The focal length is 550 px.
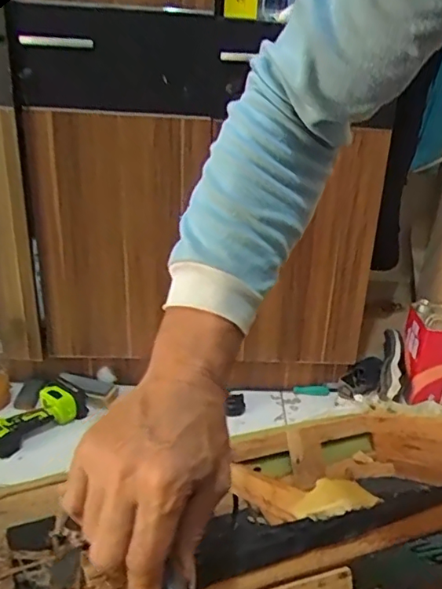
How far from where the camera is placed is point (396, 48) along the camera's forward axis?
334 mm

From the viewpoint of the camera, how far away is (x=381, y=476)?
1.046m

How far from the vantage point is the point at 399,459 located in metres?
1.047

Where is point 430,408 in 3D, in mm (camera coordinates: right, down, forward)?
(387, 211, 984)

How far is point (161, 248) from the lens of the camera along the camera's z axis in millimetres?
1431

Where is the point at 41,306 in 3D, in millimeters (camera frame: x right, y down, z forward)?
(-452, 31, 1415)

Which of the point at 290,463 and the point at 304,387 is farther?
the point at 304,387

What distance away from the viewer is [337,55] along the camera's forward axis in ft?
1.166

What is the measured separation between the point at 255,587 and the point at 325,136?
35.2cm

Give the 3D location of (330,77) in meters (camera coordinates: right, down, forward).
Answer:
(0.074, -0.146, 0.371)

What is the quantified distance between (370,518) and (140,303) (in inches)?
39.95

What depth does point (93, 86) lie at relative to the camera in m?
1.090

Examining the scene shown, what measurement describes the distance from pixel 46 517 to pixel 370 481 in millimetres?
592

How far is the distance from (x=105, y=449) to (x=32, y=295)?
1128 millimetres

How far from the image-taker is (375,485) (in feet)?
3.373

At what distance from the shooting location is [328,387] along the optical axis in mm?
1455

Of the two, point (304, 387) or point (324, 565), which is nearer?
point (324, 565)

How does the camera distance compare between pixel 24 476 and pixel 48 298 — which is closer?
pixel 24 476

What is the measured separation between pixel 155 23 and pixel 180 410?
1.148 m

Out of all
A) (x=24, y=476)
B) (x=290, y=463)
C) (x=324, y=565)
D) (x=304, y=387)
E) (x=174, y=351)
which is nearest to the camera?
(x=174, y=351)

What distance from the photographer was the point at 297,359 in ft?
4.619

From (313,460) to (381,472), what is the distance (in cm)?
13.6

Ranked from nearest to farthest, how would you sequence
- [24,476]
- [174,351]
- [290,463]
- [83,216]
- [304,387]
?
1. [174,351]
2. [290,463]
3. [24,476]
4. [83,216]
5. [304,387]
